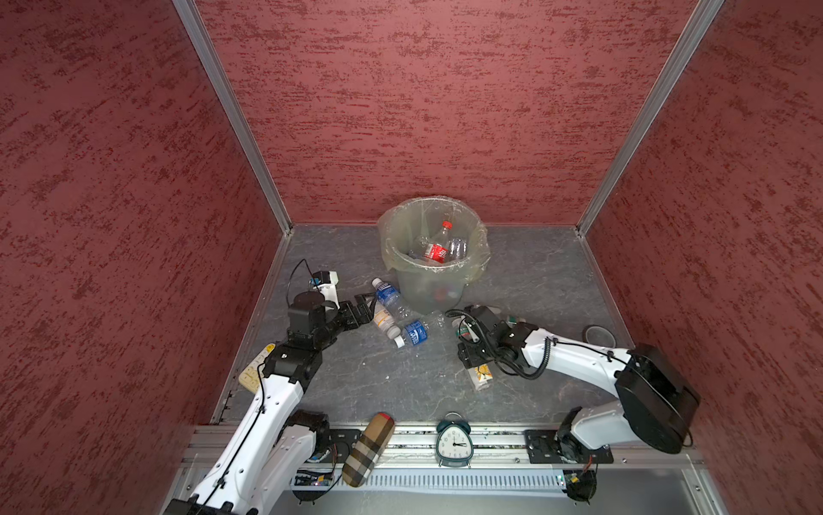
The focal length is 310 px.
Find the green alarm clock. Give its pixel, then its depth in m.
(454, 444), 0.728 m
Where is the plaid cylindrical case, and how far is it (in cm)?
(363, 456), 71.3 cm
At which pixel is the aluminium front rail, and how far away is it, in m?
(405, 445), 0.772 m
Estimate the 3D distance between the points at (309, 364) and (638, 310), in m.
0.964
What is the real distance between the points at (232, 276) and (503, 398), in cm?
85.6
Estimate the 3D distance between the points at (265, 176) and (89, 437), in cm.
79.9
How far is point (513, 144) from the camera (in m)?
0.988
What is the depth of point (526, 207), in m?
1.196
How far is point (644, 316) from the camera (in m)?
0.941
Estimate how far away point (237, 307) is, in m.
0.960
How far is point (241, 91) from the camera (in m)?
0.876
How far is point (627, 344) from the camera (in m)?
0.980
